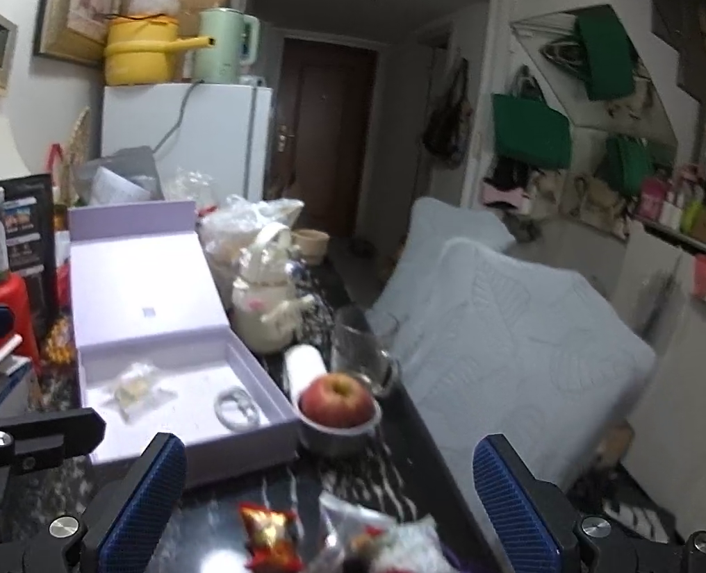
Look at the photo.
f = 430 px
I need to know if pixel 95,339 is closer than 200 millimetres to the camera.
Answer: No
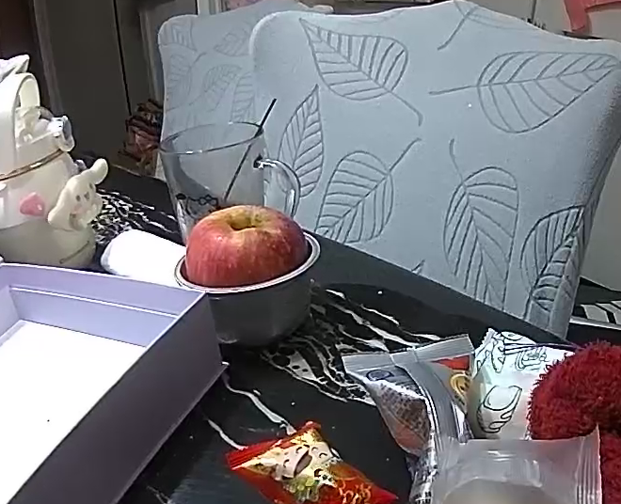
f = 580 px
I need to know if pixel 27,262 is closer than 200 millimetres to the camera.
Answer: No
